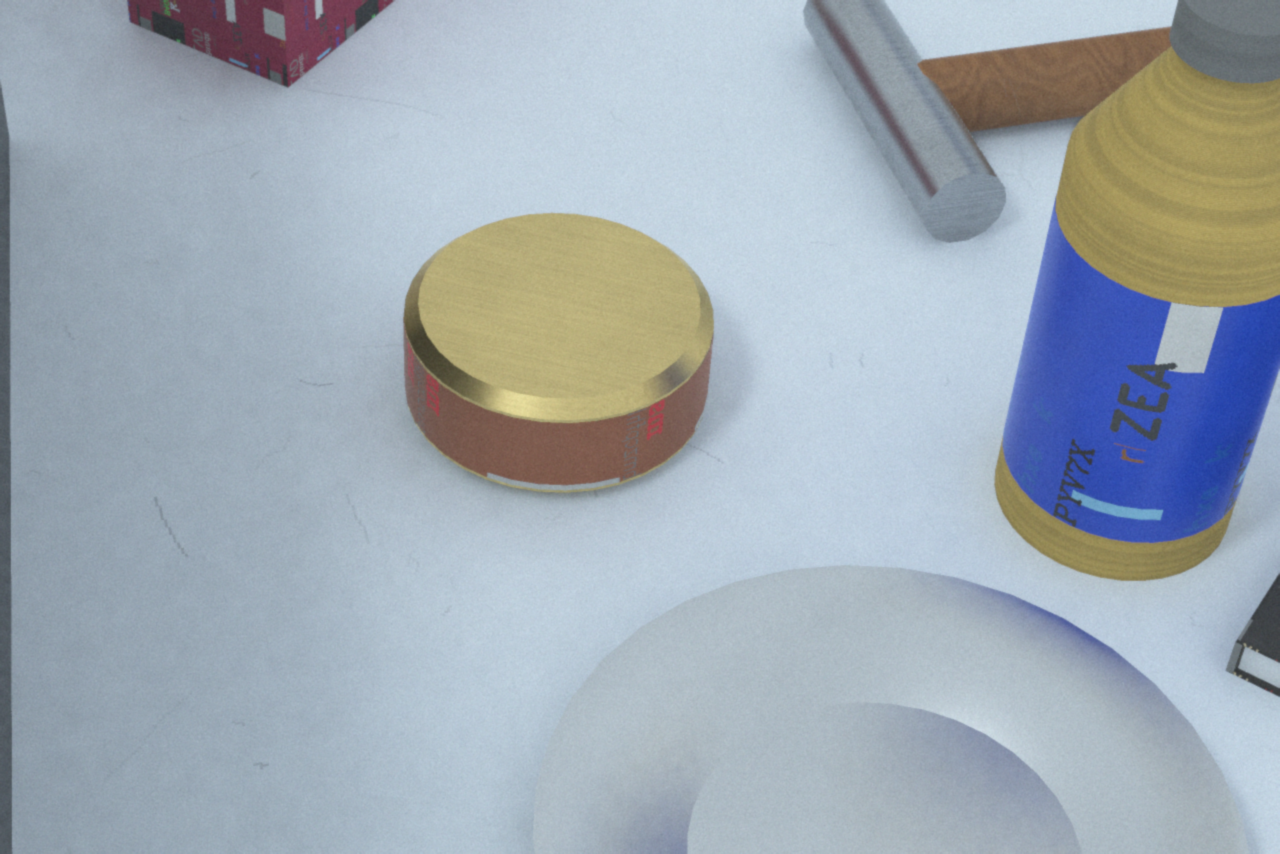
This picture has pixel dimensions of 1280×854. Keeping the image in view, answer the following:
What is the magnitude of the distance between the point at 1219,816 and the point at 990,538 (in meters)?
0.111

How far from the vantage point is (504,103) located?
2.539 feet

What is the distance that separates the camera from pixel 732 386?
2.240ft

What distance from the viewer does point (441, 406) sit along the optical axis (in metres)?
0.638

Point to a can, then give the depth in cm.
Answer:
(557,352), 63.7 cm

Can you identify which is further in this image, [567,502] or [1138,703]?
[567,502]

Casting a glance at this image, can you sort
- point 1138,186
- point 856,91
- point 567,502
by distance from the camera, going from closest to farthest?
point 1138,186 → point 567,502 → point 856,91

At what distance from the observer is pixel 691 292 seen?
2.157ft

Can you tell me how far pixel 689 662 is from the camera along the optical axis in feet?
1.940

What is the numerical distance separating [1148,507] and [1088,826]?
0.299 ft

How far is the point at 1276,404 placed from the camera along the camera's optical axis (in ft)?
2.263

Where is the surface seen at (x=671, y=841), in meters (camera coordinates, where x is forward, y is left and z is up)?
(0.560, -0.007, -0.097)

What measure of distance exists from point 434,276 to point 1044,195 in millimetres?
211

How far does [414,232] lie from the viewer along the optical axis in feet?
2.377

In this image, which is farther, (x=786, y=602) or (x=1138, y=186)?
(x=786, y=602)

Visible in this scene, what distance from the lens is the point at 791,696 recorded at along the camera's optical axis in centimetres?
59.4

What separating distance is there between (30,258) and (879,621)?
27.9 cm

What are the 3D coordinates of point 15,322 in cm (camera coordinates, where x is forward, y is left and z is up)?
(68.6, 17.9, 3.0)
